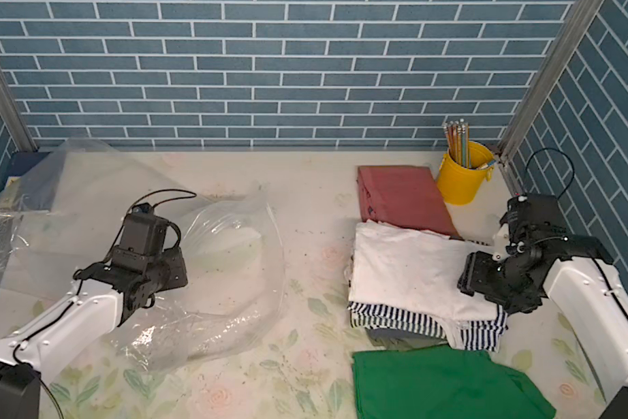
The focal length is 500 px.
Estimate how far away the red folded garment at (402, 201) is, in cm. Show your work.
Edge pixels: (359, 201), (445, 201)
Actual size ≈ 20.4 cm
Size in pixels = 445 - 359 = 86 px
Depth = focal length · actual size / size in pixels = 500 · 20.4 / 86 = 118.6 cm
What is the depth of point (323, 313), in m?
0.958
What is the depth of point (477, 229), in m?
1.092
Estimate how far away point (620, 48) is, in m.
0.899
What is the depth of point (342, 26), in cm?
101.1
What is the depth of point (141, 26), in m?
1.009
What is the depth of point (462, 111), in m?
1.189
